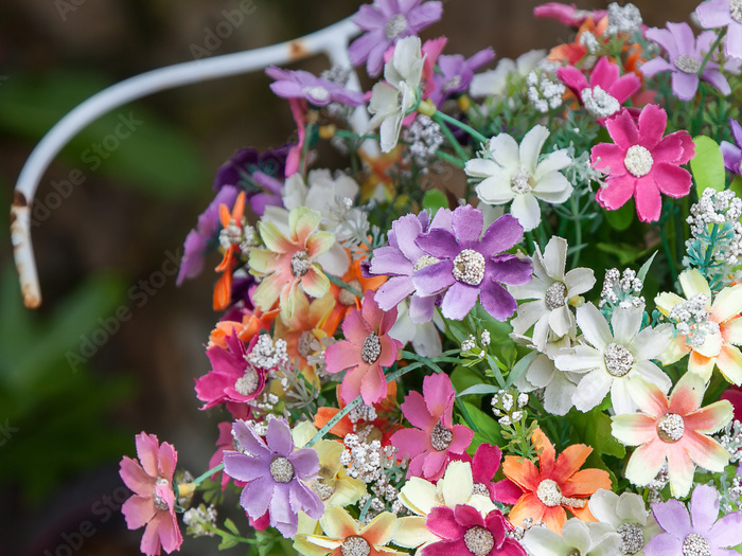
Give me the direct distance from the purple flower at (x=698, y=544) to the white daisy flower at (x=549, y=294). I need it in centimetres.

9.1 cm

What is the longest measurement of the white daisy flower at (x=549, y=294) (centimetres)?

3.6 cm

Tell me the distance from the viewpoint to the flower bouquet. I need it in centimetres.

44.6 cm

How far back from the lens is the purple flower at (x=698, y=544) (centimetres)?

44.3 cm

